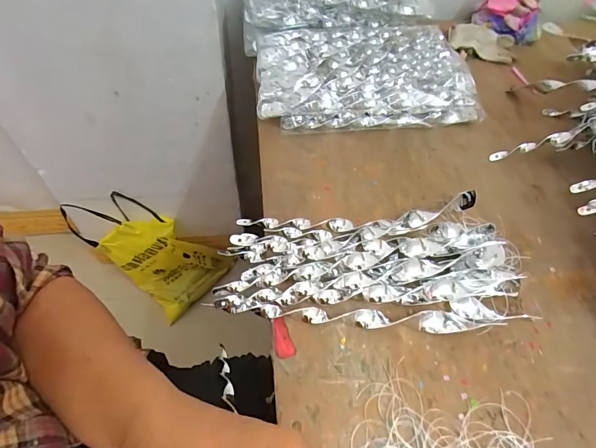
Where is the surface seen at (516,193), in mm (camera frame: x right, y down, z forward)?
(292, -41, 486)

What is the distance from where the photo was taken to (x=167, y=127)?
779 mm

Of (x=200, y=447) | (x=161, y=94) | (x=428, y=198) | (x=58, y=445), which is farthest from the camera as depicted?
(x=161, y=94)

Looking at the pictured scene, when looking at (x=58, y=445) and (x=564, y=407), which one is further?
(x=564, y=407)

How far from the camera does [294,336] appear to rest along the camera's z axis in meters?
0.358

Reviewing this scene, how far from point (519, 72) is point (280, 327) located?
2.259ft

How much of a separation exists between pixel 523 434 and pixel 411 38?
1.807 feet

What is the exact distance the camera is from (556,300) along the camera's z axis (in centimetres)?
40.4

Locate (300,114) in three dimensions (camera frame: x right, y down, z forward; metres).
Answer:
(0.004, -0.157, 0.517)

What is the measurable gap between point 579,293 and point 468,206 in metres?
0.149

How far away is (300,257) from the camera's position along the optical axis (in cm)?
37.8

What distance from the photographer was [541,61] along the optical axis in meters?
0.726

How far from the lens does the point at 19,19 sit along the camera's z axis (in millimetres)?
573

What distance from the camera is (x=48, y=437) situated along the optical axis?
23.4 centimetres

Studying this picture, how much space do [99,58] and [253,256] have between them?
0.501 metres

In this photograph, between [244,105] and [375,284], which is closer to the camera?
[375,284]

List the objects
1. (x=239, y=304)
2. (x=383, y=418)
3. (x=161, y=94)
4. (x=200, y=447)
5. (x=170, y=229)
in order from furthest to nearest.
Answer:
(x=170, y=229) > (x=161, y=94) > (x=239, y=304) > (x=383, y=418) > (x=200, y=447)

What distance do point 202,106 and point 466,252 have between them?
23.21 inches

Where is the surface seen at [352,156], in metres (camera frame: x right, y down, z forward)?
(0.075, -0.094, 0.502)

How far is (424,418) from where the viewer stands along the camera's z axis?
12.79 inches

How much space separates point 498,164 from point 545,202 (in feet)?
0.258

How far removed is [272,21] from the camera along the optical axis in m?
0.582
